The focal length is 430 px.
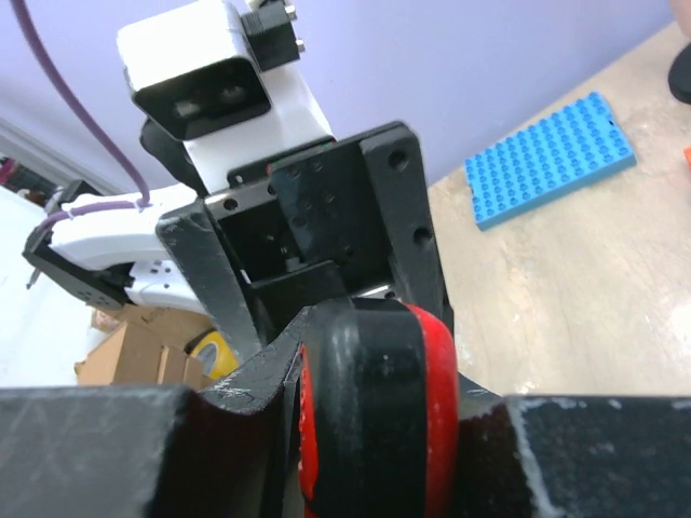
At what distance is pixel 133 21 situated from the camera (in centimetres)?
50.1

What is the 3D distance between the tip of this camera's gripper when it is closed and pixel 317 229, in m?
0.050

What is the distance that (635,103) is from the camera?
0.511 m

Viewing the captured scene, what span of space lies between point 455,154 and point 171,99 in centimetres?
61.0

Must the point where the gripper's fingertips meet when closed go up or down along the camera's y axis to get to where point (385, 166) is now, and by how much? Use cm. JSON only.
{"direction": "up", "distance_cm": 5.6}

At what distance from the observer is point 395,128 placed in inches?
6.44

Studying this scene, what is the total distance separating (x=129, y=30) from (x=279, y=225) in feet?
0.281

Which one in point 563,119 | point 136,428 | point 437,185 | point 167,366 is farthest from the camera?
point 437,185

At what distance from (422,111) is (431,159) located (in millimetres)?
86

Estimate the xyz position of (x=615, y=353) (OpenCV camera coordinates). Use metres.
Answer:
(0.244, 0.082, 0.391)

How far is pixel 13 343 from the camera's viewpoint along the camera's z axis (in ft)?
3.754

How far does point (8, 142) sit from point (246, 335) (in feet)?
2.100

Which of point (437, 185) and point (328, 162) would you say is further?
point (437, 185)

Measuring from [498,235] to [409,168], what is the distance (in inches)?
16.58

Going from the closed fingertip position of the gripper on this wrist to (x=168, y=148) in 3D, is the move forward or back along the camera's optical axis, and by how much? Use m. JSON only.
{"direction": "forward", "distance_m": 0.082}

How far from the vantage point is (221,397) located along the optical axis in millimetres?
72

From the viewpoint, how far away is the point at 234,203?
0.178 meters

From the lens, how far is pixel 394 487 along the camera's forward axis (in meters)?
0.055

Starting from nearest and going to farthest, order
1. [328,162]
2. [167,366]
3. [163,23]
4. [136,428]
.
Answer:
[136,428]
[163,23]
[328,162]
[167,366]

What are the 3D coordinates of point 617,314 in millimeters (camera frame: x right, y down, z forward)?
(255, 47, 407)

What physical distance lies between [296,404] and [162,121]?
0.406ft

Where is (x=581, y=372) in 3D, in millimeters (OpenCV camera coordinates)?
(217, 103, 402)

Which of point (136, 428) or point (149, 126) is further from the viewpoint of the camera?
point (149, 126)

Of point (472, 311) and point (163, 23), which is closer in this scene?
point (163, 23)

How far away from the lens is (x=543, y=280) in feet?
1.564

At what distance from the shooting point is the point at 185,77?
0.441ft

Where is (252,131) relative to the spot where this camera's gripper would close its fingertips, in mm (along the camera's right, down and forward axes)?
(-40, -73, 24)
